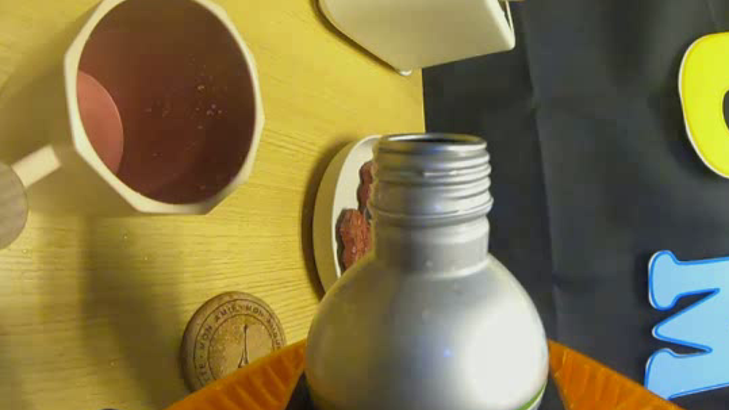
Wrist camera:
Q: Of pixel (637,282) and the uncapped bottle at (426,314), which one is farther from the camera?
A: pixel (637,282)
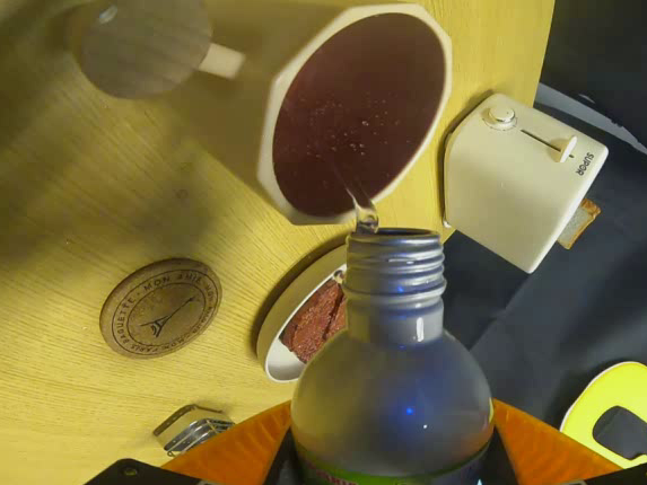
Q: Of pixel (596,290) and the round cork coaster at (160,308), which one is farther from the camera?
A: pixel (596,290)
